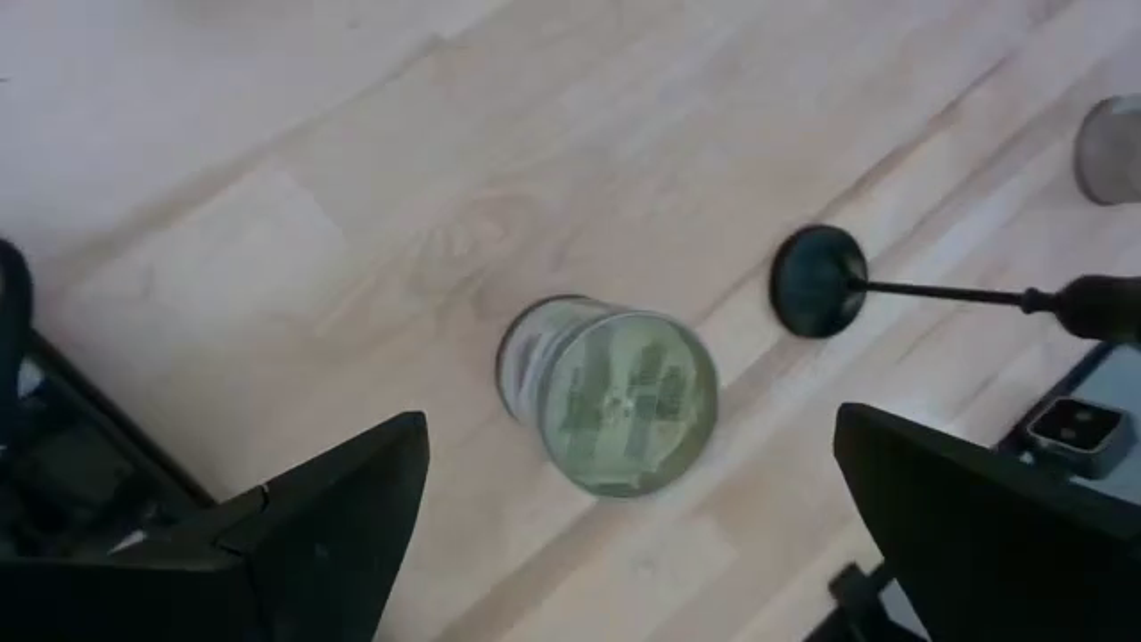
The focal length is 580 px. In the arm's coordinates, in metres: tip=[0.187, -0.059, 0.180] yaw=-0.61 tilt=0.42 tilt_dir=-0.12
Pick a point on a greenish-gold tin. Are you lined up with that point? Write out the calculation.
Greenish-gold tin: pixel (614, 393)
Where the gripper would land: (454, 312)
Error right in the image ≈ 0.042 m
Error up in the image ≈ -0.022 m
Image right, in the arm's axes = (cos(yaw), sin(yaw)) = (cos(-0.61), sin(-0.61)) = (0.820, -0.573)
Image up, in the arm's axes = (-sin(yaw), cos(yaw)) = (0.573, 0.820)
Move = error right × image right + error up × image up = 0.042 × (0.820, -0.573) + (-0.022) × (0.573, 0.820) = (0.022, -0.042) m
New position = tip + move = (0.187, -0.059) + (0.022, -0.042) = (0.209, -0.101) m
Length of the move = √(0.022² + (-0.042)²) = 0.047 m
Lined up (within 0.02 m)? 0.047 ≥ 0.02, so no
